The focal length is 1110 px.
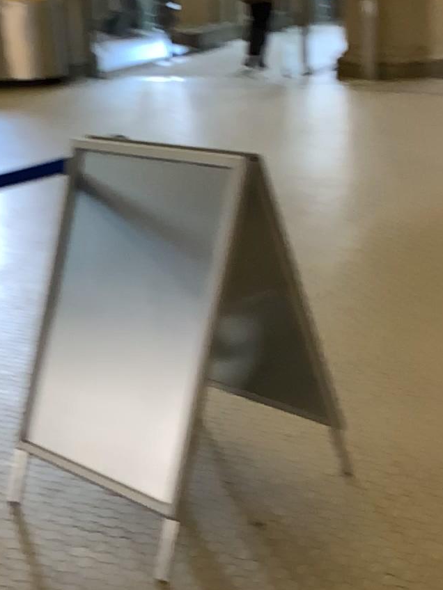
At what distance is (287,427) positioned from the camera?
350cm

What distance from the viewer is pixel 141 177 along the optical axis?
2851mm

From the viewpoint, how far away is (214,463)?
3319mm

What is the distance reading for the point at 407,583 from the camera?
2676 mm

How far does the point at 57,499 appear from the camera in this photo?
123 inches

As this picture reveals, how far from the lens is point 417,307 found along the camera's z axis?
4.54 m

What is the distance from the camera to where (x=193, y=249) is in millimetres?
2710

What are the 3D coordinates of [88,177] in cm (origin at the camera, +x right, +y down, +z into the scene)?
(-36, -32, 296)

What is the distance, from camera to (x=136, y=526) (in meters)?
2.96

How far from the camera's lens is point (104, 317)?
292cm
